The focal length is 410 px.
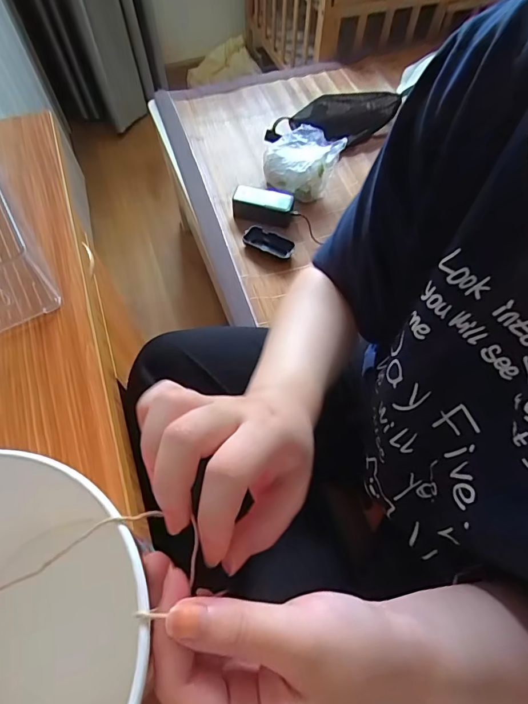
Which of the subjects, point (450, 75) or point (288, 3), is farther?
point (288, 3)

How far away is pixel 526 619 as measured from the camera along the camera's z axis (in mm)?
299

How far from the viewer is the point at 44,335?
0.39m

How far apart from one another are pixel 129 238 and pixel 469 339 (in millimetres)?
1244

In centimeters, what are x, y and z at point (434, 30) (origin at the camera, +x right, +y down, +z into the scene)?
(49.5, -93.6, 120.1)

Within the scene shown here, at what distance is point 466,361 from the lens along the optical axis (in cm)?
31.1

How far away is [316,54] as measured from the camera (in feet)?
3.75

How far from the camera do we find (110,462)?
334 millimetres

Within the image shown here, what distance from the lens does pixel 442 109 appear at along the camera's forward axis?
27.1 cm

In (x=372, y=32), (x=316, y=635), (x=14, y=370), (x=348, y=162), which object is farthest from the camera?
(x=372, y=32)

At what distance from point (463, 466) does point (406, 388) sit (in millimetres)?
73

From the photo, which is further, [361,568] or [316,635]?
[361,568]

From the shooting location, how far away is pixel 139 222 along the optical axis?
1328mm

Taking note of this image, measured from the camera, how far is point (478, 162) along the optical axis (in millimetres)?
256

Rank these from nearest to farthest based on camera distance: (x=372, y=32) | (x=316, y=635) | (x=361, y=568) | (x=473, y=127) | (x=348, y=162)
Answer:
(x=316, y=635), (x=473, y=127), (x=361, y=568), (x=348, y=162), (x=372, y=32)

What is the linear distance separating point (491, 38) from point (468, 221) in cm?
10.5

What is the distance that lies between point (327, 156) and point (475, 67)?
672mm

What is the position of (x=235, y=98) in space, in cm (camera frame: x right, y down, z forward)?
(-7.7, -67.4, 109.8)

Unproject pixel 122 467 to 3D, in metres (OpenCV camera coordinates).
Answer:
(-0.115, 0.094, 0.335)

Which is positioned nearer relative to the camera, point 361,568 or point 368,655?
point 368,655

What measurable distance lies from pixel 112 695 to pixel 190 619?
18.2 cm

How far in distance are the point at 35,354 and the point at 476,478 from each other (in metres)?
0.39

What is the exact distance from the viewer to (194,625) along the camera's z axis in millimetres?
169
